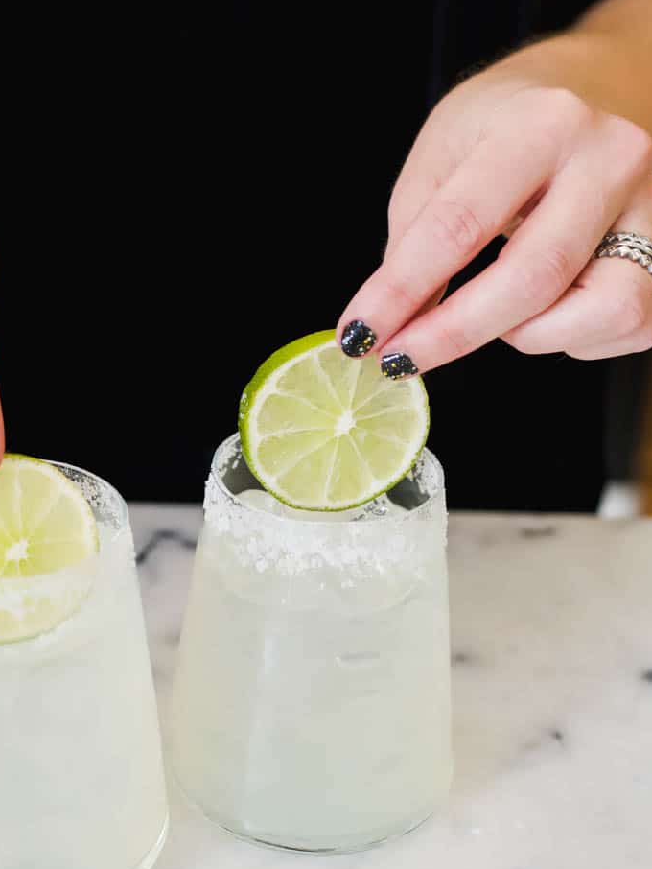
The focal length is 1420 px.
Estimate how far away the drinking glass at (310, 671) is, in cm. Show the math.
Endpoints: (237, 439), (237, 835)
Actual size: about 15.9 cm
Size in pixels = 835 - 439 = 396 px
Distance from the camera = focal length * actual size / size in pixels = 1420 * 15.9 / 396 = 57.0 cm
